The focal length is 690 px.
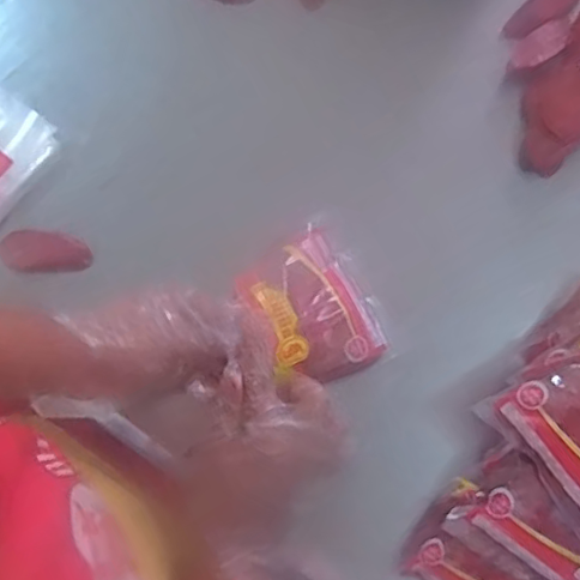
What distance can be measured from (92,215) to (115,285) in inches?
2.91

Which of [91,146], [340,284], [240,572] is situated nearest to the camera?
[240,572]

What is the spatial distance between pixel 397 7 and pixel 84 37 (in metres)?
0.320

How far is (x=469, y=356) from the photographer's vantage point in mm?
609

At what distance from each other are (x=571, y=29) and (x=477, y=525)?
46.7 cm

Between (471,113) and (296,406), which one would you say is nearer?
(296,406)

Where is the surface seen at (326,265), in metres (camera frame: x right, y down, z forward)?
(0.033, -0.022, 0.618)

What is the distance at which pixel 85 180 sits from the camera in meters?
0.670

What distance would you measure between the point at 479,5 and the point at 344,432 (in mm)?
434

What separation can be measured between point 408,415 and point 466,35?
1.221 feet

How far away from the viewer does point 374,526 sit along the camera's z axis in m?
0.594

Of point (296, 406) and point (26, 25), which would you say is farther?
point (26, 25)

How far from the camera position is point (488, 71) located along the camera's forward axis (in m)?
0.661

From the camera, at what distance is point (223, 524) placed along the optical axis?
0.515 m

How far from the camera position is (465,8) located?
67.0 centimetres

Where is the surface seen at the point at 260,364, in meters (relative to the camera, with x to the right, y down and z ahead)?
(-0.023, 0.058, 0.535)

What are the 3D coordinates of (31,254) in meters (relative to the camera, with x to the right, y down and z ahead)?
(-0.240, -0.033, 0.651)

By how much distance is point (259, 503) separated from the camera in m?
0.518

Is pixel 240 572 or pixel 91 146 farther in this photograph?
pixel 91 146

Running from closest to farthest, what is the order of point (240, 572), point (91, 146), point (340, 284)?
point (240, 572)
point (340, 284)
point (91, 146)

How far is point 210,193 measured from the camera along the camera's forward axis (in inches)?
26.81

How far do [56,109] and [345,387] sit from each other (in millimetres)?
387

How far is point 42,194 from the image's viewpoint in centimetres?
66.2
